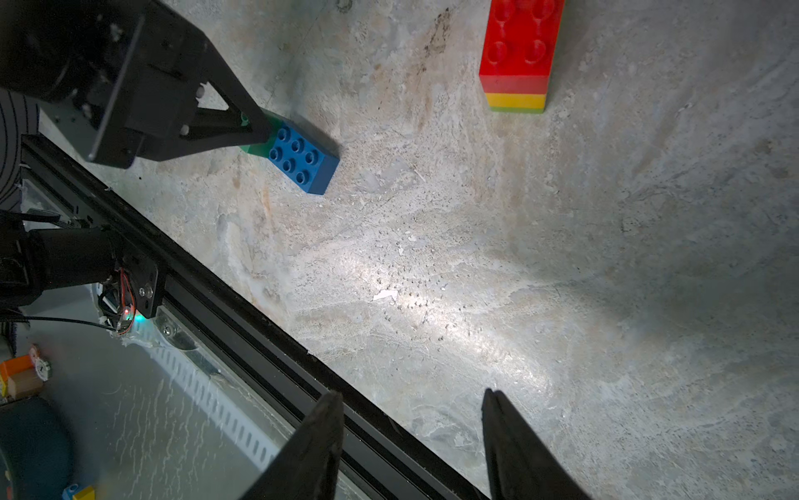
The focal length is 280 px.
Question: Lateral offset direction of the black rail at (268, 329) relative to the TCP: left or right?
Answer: The black rail at (268, 329)? left.

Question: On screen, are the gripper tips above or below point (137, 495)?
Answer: The gripper tips appear above point (137, 495) in the image.

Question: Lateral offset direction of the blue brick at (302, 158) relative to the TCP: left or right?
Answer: The blue brick at (302, 158)? left.

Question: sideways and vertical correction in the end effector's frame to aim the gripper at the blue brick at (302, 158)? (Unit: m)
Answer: Aligning the claw with the blue brick at (302, 158) in the end effector's frame takes 0.079 m to the left and 0.049 m up.

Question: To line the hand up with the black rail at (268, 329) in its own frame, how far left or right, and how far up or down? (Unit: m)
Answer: It's 0.134 m to the left and 0.101 m down.

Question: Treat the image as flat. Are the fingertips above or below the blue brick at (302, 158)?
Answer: The fingertips appear below the blue brick at (302, 158) in the image.

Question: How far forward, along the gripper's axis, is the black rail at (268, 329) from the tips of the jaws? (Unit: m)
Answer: Still 0.148 m.

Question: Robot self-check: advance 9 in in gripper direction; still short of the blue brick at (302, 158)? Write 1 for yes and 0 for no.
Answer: 0

